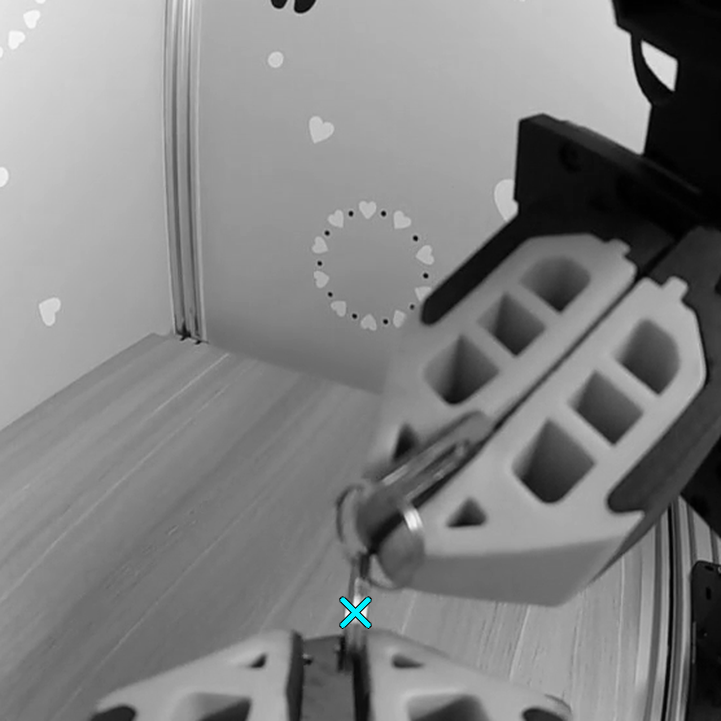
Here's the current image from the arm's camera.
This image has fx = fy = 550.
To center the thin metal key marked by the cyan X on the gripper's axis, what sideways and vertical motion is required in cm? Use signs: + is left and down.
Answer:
[-0.3, -1.0]
